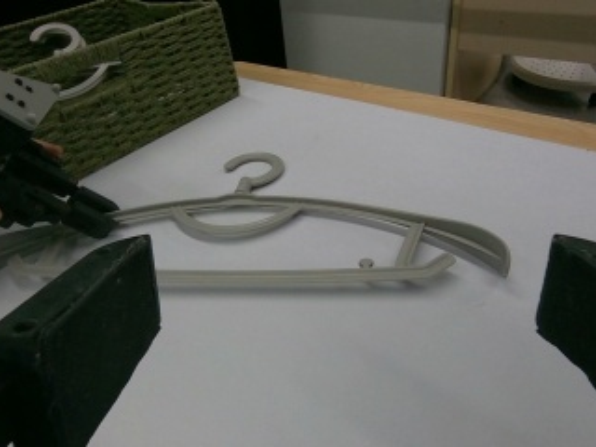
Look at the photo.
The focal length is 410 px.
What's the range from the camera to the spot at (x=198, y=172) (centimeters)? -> 42.7 cm
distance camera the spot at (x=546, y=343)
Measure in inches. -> 9.0 in
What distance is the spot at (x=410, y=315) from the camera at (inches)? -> 10.1 in
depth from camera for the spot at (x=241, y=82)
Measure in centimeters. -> 61.2 cm
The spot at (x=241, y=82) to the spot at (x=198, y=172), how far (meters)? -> 0.244 m
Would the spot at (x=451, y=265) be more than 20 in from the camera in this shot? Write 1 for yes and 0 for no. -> 0
